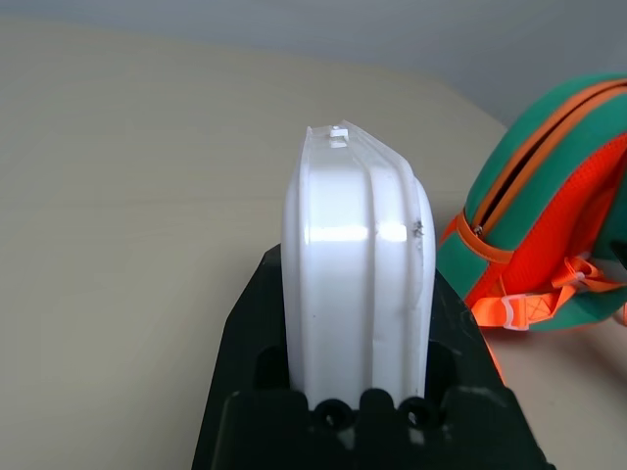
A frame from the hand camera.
Is it the surface at 397,268 or the surface at 572,235 that's closer to the camera? Tell me briefly. Closer: the surface at 397,268
In this picture, how far from the camera is the surface at 390,284 (millimeters)? Tell me briefly. The depth is 69 mm.
Tell me the distance between the camera and the surface at 570,231. I need it in millimeters. Tell me briefly. 316 mm from the camera.
